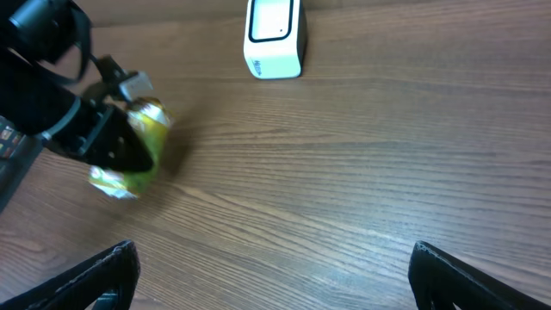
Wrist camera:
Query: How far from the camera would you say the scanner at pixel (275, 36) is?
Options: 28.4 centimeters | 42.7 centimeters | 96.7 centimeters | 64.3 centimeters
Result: 42.7 centimeters
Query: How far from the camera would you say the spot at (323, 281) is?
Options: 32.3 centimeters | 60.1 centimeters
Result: 32.3 centimeters
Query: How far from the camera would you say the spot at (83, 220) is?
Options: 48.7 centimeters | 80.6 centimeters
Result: 48.7 centimeters
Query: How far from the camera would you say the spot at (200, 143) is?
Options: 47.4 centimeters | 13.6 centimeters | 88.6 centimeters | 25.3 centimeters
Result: 47.4 centimeters
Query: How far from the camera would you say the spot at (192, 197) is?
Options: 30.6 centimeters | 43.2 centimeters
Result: 43.2 centimeters
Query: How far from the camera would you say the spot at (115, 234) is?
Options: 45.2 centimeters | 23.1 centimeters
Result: 45.2 centimeters
